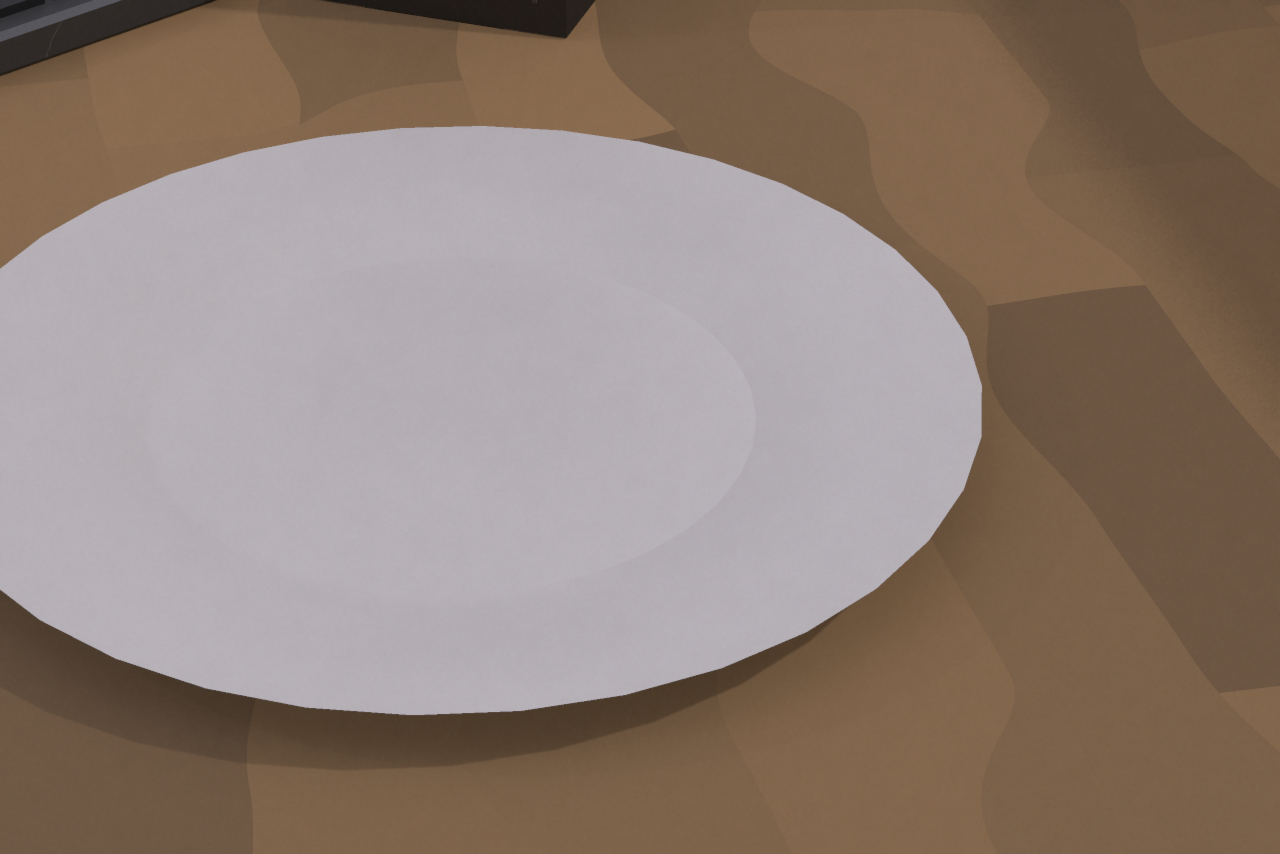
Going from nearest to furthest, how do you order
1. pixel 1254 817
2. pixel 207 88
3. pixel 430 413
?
1. pixel 1254 817
2. pixel 430 413
3. pixel 207 88

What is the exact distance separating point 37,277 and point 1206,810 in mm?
330

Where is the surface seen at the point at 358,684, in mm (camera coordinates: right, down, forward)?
(-59, 54, 630)

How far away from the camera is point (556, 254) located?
79.4 cm

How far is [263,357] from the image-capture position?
29.64 inches

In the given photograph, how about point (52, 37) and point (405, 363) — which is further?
point (52, 37)

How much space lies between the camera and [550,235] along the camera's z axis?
2.621 feet

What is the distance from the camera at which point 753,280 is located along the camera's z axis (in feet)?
2.544

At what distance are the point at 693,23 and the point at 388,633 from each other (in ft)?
1.074

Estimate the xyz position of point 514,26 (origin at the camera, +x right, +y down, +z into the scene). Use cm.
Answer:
(-3.8, -12.2, 91.3)

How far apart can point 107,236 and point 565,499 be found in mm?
161

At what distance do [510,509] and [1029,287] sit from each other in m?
0.172

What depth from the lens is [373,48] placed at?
2.967 ft

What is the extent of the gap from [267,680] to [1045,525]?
19.1cm

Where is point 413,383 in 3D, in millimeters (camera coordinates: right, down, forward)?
(-56, -11, 744)

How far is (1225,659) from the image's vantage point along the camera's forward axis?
0.662 metres

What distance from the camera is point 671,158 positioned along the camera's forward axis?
82.0 cm

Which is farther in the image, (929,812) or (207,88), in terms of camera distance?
(207,88)

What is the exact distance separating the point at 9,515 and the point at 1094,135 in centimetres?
34.6

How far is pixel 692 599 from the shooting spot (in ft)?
2.164

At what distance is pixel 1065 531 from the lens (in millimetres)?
701

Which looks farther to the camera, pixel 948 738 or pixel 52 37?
pixel 52 37

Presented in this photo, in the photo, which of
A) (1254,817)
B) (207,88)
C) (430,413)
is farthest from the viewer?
(207,88)
